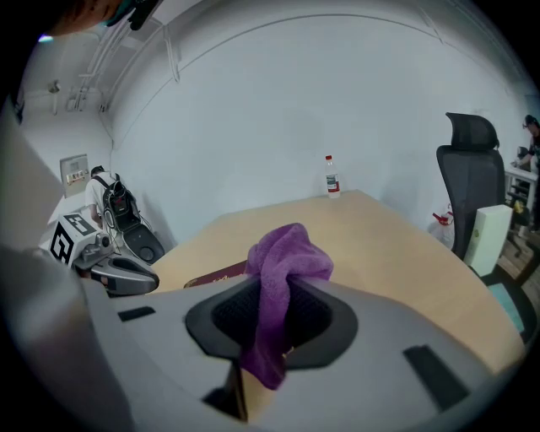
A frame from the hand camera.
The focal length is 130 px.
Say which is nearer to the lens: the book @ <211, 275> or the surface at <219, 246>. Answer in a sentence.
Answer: The book @ <211, 275> is the nearer one.
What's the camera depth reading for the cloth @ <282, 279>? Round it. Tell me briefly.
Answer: Somewhere near 0.09 m.
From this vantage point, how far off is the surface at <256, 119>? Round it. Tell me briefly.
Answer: 0.71 m from the camera.
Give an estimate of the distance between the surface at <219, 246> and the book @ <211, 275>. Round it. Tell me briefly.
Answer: 0.24 m
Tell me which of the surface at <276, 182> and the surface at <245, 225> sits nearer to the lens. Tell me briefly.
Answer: Closer: the surface at <245, 225>
